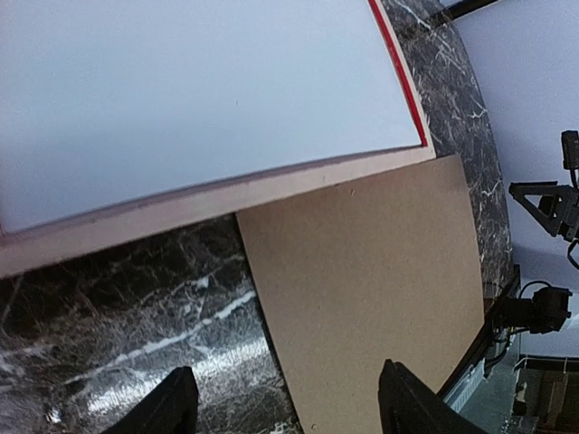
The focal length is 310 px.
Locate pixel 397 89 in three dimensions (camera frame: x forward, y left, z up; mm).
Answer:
(336, -140, 156)

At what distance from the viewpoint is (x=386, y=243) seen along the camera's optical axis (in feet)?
0.961

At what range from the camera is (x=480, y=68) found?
656 millimetres

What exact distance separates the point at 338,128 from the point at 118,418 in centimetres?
27.7

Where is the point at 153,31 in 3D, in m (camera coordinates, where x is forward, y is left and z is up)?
(0.180, 0.091, 0.132)

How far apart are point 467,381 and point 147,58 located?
597 millimetres

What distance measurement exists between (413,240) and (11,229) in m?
0.353

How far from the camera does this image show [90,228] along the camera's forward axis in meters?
0.136

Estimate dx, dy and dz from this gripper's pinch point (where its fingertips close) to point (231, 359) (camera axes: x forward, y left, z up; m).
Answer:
(0.099, 0.036, -0.040)

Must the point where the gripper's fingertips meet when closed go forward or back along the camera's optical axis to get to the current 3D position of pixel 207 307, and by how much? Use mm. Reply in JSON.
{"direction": "forward", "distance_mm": 95}

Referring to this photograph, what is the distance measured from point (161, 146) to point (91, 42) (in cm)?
8.9

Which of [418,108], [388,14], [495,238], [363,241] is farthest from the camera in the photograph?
[495,238]

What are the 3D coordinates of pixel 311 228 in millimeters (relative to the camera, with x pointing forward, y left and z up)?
(239, -23, -8)

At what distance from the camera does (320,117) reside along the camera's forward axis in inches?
9.96

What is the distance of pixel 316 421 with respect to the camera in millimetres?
222

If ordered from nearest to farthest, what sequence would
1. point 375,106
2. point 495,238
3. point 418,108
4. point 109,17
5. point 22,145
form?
point 22,145
point 109,17
point 375,106
point 418,108
point 495,238

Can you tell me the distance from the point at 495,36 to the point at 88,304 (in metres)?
0.976

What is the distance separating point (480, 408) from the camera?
1.506 feet

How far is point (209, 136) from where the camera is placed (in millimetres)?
196

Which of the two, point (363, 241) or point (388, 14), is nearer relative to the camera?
point (363, 241)

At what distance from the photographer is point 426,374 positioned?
1.072 feet

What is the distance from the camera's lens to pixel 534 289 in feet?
2.044

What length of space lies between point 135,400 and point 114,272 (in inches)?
3.14

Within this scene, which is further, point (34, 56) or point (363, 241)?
point (363, 241)

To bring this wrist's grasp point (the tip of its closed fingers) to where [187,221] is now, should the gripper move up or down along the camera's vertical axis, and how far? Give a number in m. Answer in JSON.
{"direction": "up", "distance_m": 0.052}

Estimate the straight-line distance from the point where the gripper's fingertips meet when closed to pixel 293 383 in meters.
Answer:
0.143

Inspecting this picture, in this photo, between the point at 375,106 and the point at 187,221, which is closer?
the point at 187,221
